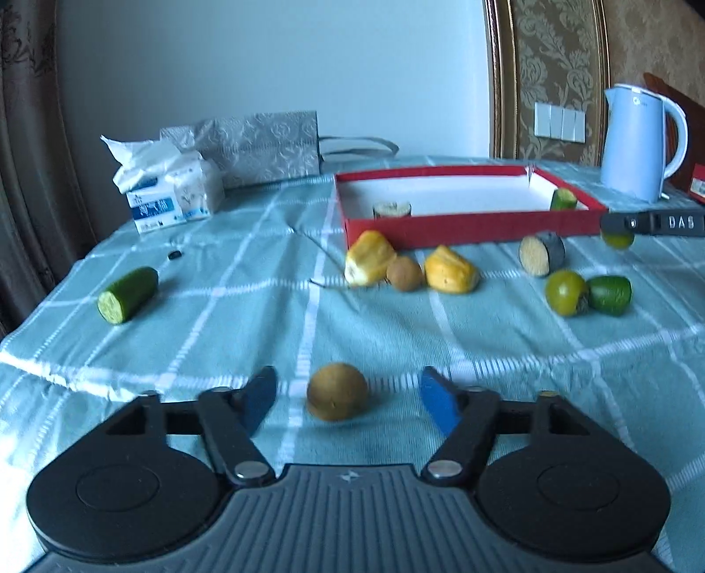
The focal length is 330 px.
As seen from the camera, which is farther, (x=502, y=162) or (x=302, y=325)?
(x=502, y=162)

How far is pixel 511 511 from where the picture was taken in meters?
0.04

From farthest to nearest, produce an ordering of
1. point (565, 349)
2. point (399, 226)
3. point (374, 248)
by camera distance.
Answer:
point (399, 226)
point (374, 248)
point (565, 349)

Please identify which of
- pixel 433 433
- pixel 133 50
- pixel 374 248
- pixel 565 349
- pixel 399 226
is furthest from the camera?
pixel 133 50

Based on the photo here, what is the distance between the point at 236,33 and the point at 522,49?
28.13 inches

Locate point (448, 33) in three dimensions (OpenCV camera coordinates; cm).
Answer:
(25.0, -65.5, 60.9)

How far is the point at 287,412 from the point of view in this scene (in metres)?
0.16

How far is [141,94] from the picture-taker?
2.183 feet

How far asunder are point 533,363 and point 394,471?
14.8 centimetres

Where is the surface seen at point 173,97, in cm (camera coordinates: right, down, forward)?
(-47.8, -53.4, 68.7)

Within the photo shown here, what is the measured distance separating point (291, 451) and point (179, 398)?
3.14 inches

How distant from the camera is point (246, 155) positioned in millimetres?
510

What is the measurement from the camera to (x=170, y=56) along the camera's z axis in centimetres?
61.8

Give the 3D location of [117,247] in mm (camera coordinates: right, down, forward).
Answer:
(-333, -67, 387)

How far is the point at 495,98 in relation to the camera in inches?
24.46

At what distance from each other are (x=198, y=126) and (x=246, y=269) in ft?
1.21

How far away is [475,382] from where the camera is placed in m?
0.17

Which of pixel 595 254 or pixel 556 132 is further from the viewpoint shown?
pixel 556 132

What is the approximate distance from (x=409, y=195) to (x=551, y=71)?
63.3cm

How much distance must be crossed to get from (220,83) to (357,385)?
86.0cm

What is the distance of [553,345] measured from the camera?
180mm

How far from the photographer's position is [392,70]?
676mm

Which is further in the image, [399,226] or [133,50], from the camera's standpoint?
[133,50]
